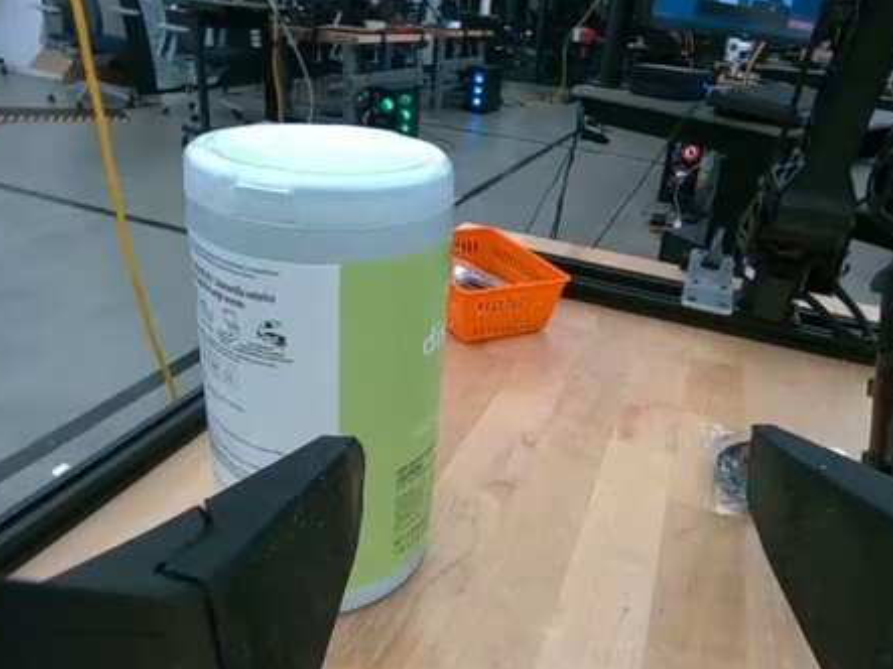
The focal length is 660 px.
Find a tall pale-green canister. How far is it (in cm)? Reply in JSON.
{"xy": [321, 347], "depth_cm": 24.7}
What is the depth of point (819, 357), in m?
0.621
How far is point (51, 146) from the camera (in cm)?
418.4
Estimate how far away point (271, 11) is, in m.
4.008
